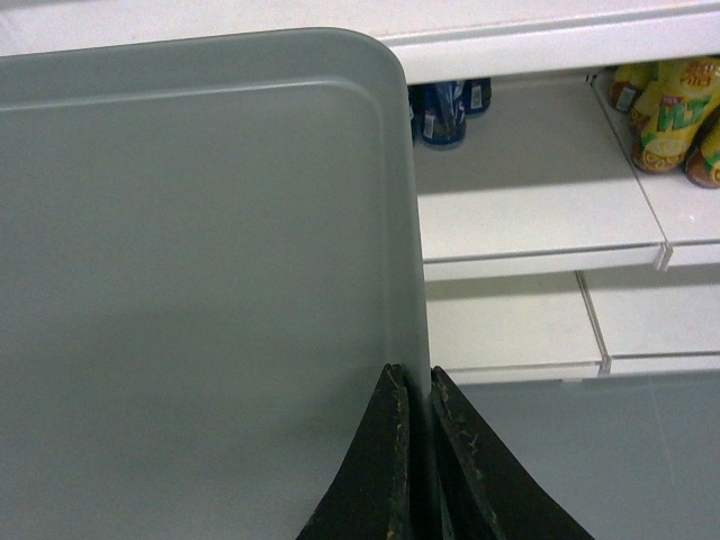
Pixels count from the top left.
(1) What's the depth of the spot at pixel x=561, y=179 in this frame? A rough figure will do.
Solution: 26 inches
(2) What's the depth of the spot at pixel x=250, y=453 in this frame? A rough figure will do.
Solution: 4 inches
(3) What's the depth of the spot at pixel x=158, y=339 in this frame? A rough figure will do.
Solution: 5 inches
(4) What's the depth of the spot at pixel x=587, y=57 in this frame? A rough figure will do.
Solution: 14 inches
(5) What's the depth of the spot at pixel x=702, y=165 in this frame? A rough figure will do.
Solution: 23 inches
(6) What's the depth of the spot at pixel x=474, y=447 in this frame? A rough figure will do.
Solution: 3 inches
